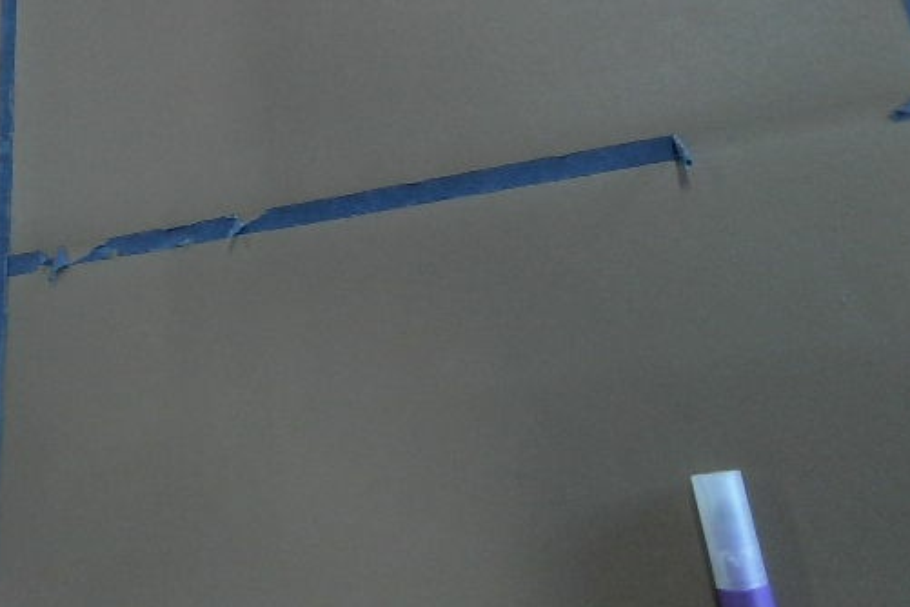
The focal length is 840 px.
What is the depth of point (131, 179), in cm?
39.3
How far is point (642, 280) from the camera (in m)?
0.310
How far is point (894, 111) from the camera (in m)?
0.297
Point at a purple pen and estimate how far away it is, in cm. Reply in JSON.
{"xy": [722, 500], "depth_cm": 27.5}
